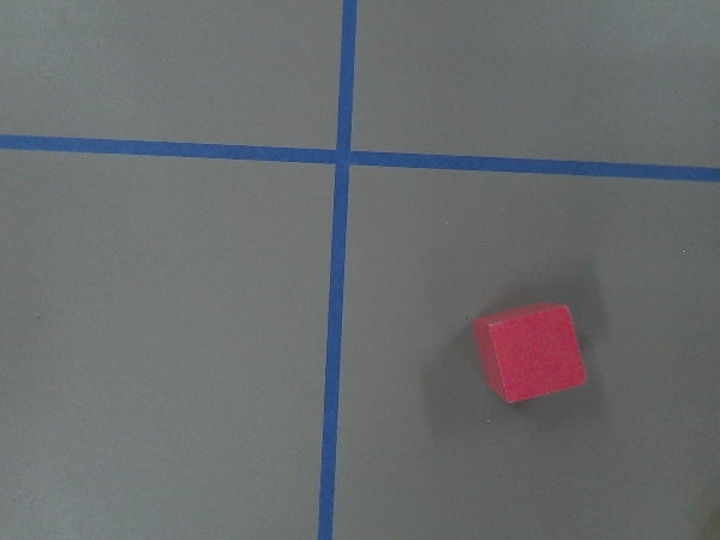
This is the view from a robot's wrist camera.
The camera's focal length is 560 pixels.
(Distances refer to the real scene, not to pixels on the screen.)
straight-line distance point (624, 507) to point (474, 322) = 16.7 centimetres.
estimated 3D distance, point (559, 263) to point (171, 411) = 29.1 centimetres.
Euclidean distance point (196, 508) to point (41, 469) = 11.2 centimetres.
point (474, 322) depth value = 38.5 centimetres.
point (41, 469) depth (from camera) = 38.5 centimetres.
